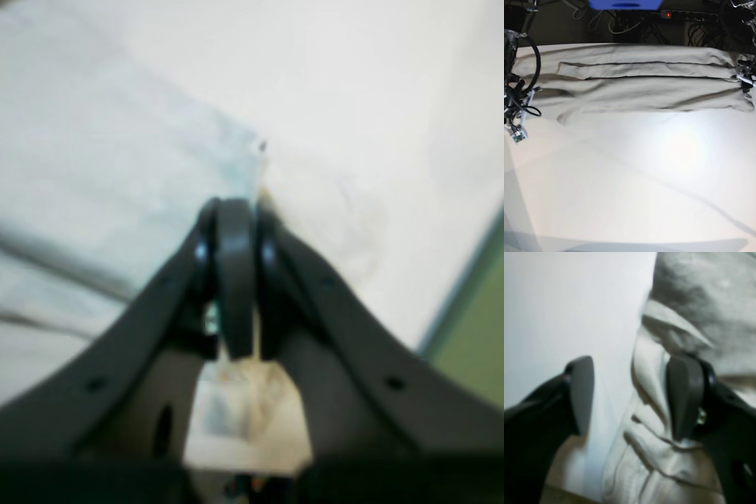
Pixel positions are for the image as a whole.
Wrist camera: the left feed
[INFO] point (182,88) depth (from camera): 6.6in
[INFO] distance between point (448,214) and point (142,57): 7.7in
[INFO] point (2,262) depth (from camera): 6.6in
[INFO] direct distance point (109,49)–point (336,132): 4.4in
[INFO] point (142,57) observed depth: 6.2in
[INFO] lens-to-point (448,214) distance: 9.4in
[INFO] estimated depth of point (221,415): 9.3in
